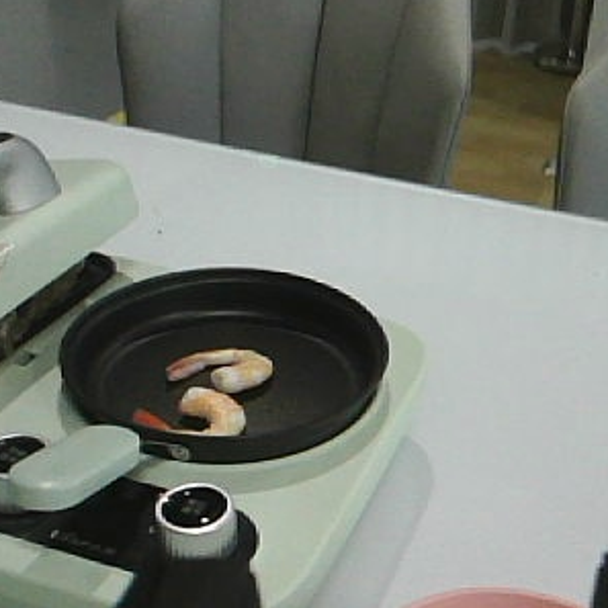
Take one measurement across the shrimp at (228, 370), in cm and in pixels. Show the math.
Actual size ~ 5.5 cm
Edge pixels: (166, 370), (273, 370)
Size in the image = 273 - 166 = 107 px
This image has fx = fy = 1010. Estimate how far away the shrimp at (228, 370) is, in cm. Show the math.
Depth = focal length * actual size / size in the image = 1010 * 5.5 / 107 = 51.9 cm
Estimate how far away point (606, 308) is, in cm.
74.5
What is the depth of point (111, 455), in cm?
40.5
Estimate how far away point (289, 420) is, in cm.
50.1
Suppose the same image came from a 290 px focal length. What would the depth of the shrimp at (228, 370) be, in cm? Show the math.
Depth = focal length * actual size / size in the image = 290 * 5.5 / 107 = 14.9 cm
